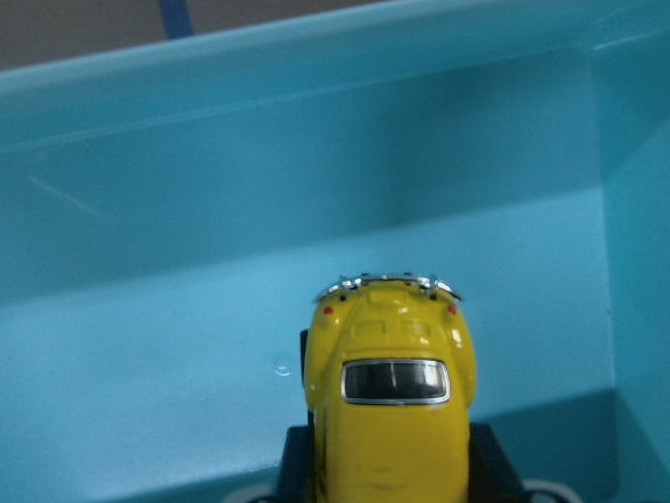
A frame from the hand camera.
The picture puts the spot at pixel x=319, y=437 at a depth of 0.14 metres.
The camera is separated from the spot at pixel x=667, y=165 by 0.20 metres.
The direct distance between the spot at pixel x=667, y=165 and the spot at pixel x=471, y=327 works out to 0.10 metres.
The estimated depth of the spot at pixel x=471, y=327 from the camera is 0.24 metres.
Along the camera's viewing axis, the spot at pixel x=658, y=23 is 0.20 metres out.
